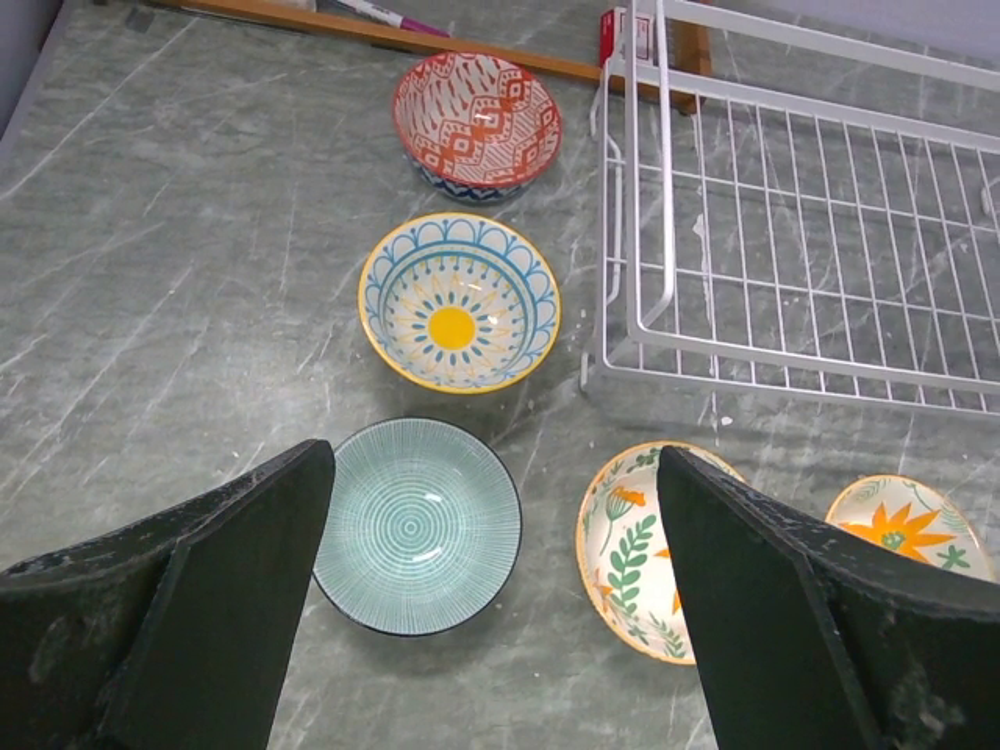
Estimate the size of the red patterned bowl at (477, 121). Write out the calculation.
Actual span ≈ 11.2 cm
Edges: (418, 65), (532, 178)
Apparent span = √((532 - 418)² + (178 - 65)²) = 161 px
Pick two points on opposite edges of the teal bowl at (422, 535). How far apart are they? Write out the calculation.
Actual span ≈ 11.0 cm
Edges: (402, 635), (441, 422)
Apparent span = √((441 - 402)² + (635 - 422)²) = 217 px
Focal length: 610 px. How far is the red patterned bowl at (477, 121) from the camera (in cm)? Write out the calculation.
Distance from the camera = focal length × actual span / apparent span = 610 × 11.2 / 161 = 42.4 cm
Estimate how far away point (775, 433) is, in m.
0.45
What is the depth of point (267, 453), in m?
0.37
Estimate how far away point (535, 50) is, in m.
0.53
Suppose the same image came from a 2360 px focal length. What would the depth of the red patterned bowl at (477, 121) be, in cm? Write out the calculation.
Distance from the camera = focal length × actual span / apparent span = 2360 × 11.2 / 161 = 164.2 cm
